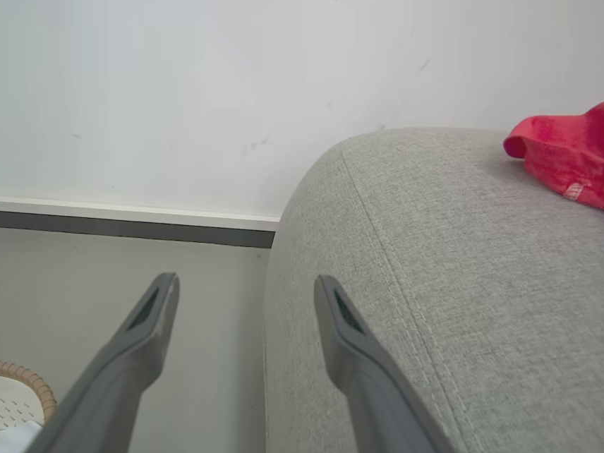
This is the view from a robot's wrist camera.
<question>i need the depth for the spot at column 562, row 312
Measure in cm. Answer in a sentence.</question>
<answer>That's 14.5 centimeters.</answer>
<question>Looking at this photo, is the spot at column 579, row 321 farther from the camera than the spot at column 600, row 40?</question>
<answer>No</answer>
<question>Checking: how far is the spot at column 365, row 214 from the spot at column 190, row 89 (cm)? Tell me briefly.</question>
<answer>Somewhere around 39.4 centimeters.</answer>
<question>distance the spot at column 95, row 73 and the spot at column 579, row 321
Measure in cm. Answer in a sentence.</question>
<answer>I'd say 57.9 centimeters.</answer>
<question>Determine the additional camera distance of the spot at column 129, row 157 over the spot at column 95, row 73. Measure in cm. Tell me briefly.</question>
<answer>Around 7.7 centimeters, I think.</answer>
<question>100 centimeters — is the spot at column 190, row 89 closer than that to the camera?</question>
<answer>Yes</answer>
